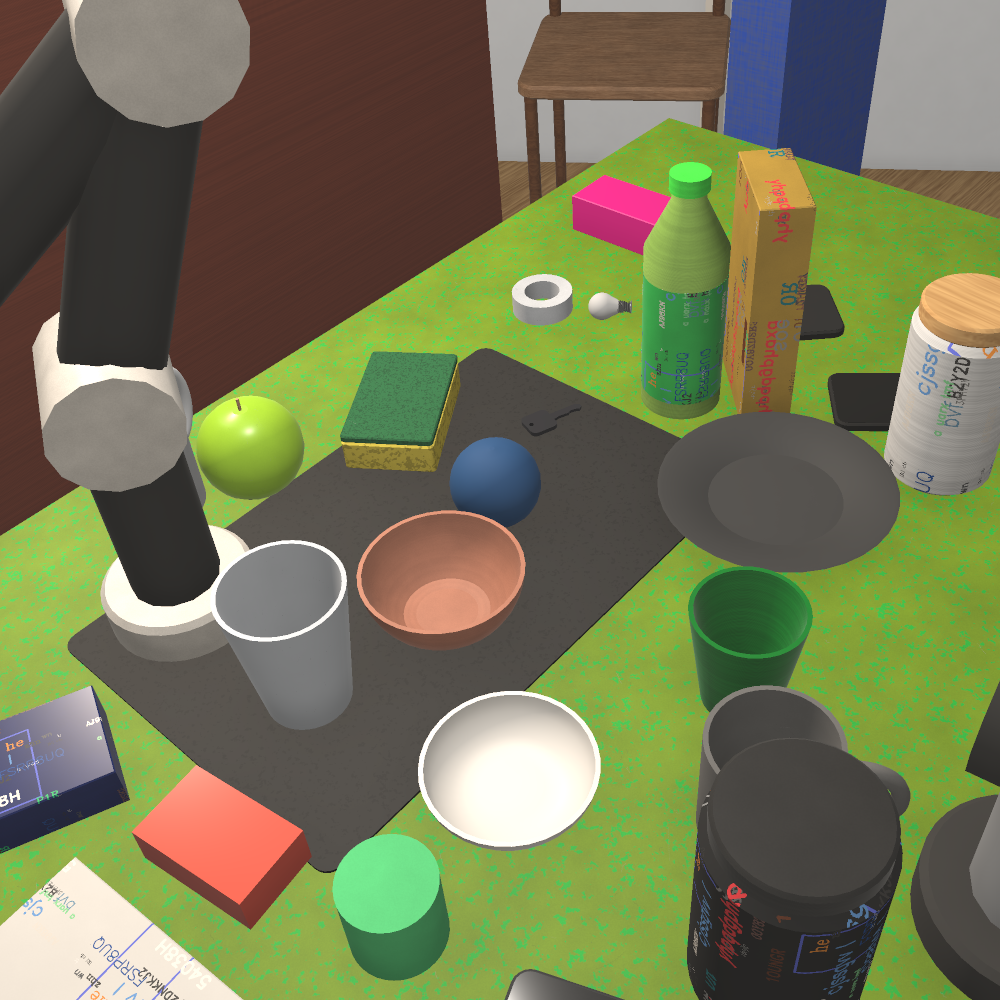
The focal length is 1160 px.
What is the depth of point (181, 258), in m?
0.647
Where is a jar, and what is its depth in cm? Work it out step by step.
Location: (949, 388)
Opposite edges: (932, 493), (977, 274)
Size in the image = √((977 - 932)² + (493 - 274)²) = 224 px
Actual size ≈ 15.8 cm
Depth = focal length × actual size / size in the image = 1160 × 15.8 / 224 = 81.8 cm
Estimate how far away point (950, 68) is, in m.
2.831
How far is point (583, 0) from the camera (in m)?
2.877
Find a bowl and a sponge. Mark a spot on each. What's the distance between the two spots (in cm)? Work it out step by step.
Bowl: at (442, 579), depth ≈ 82.1 cm
Sponge: at (401, 411), depth ≈ 91.7 cm
Offset across the image ≈ 13.1 cm
Depth offset = 91.7 - 82.1 = 9.6 cm
Total distance = √(offset across the image² + depth offset²) = √(13.1² + 9.6²) = 16.2 cm
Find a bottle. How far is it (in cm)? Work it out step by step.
Location: (684, 300)
Opposite edges: (683, 418), (688, 162)
Size in the image = √((688 - 683)² + (418 - 162)²) = 256 px
Actual size ≈ 20.5 cm
Depth = focal length × actual size / size in the image = 1160 × 20.5 / 256 = 92.9 cm
